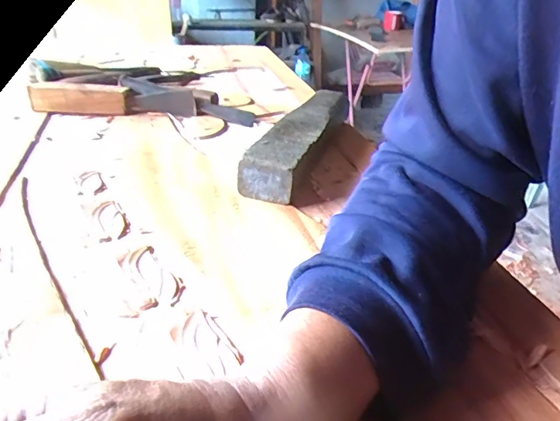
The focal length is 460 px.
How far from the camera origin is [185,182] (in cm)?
46.9

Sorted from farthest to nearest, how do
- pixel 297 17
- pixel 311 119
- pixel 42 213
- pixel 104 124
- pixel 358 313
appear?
pixel 297 17
pixel 104 124
pixel 311 119
pixel 42 213
pixel 358 313

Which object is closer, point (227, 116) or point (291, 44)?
point (227, 116)

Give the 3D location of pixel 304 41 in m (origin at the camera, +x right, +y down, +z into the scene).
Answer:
(0.140, -0.968, 2.641)

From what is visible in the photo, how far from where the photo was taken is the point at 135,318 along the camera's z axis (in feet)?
0.998

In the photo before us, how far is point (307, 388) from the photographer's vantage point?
0.595 ft

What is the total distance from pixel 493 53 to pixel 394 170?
89mm

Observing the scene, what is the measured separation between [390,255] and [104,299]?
7.76 inches

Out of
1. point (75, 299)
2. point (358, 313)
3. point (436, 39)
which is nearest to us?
point (358, 313)

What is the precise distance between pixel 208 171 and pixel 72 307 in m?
0.212

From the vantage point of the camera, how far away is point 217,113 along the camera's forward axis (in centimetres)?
64.6

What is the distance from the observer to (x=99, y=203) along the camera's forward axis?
429 millimetres

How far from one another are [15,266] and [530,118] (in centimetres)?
35.0

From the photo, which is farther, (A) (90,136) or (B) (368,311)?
(A) (90,136)

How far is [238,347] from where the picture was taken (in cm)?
28.7

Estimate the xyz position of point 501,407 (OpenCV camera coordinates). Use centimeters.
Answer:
(12.2, 10.9, 25.5)

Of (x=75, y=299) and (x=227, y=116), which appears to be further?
(x=227, y=116)

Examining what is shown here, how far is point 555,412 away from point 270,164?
28.1cm

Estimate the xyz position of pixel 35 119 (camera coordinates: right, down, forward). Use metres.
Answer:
(-0.318, -0.119, 0.601)

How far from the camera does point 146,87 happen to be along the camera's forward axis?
2.106ft

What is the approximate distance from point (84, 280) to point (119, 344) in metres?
0.070

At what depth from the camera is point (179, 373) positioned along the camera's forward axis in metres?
0.264

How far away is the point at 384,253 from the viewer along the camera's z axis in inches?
9.58
